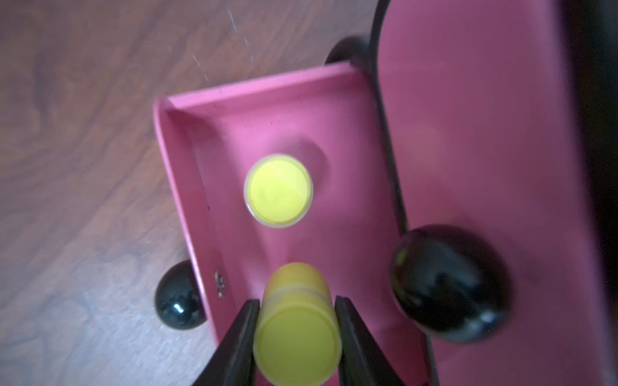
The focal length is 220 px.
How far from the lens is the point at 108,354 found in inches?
4.63

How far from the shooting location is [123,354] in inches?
4.71

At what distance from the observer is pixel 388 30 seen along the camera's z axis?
0.083 meters

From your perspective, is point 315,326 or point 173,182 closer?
point 315,326

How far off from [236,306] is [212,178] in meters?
0.072

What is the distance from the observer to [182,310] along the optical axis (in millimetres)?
103

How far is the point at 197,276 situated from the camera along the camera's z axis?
0.091 meters

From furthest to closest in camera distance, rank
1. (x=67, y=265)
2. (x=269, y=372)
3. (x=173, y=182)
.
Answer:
(x=67, y=265)
(x=173, y=182)
(x=269, y=372)

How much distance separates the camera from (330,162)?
143 mm

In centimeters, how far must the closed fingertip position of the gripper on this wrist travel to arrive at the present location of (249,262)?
5.0

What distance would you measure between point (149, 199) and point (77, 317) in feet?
0.217

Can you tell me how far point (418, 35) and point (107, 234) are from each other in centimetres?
16.7

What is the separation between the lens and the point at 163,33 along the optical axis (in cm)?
12.5

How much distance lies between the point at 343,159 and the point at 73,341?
0.177 meters

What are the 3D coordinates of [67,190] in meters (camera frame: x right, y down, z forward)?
(-0.121, 0.000, 0.112)

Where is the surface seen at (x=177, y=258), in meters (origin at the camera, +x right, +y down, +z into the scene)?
(-0.072, 0.037, 0.127)

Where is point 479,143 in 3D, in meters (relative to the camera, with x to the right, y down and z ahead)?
(0.051, -0.012, 0.061)

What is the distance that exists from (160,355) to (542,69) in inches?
7.52

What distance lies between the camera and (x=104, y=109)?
0.117 metres

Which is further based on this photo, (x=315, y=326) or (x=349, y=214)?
(x=349, y=214)

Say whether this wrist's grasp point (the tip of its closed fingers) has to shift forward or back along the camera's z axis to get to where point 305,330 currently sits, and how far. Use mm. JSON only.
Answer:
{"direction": "back", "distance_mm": 25}

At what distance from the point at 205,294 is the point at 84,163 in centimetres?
9.5

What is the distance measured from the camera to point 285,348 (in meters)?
0.070

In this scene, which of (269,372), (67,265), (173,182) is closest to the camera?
(269,372)

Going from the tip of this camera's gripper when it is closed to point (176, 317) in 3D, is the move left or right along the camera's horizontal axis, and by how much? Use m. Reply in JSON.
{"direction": "left", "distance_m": 0.059}

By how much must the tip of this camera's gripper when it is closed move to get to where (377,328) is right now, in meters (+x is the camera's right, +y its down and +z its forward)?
(0.052, 0.037, 0.053)

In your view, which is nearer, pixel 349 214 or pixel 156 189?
pixel 156 189
